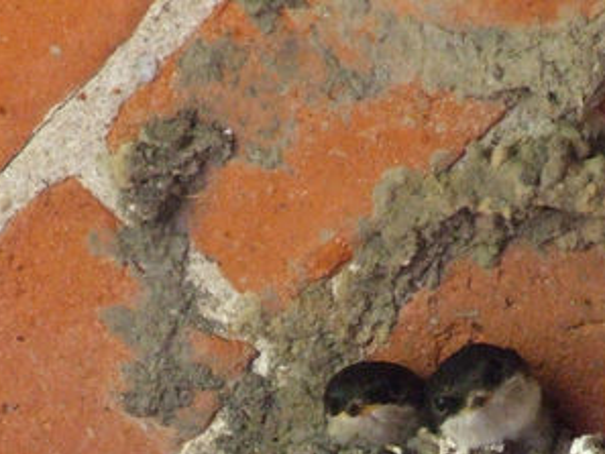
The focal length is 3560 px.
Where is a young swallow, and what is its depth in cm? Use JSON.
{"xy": [487, 402], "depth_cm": 82.8}
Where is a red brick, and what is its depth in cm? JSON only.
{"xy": [577, 334], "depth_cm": 83.8}
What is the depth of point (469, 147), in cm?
81.2
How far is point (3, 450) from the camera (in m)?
0.83
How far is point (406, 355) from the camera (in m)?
0.85
